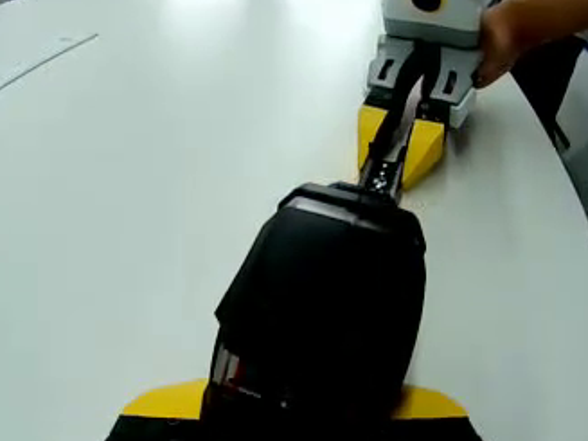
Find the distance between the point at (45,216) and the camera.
It's about 7.3 inches away.
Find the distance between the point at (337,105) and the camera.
It's about 12.4 inches away.
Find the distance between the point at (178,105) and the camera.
It's about 11.3 inches away.
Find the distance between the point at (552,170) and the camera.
It's about 11.6 inches away.
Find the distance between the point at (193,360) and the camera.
It's about 5.6 inches away.
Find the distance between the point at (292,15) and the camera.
It's about 21.6 inches away.
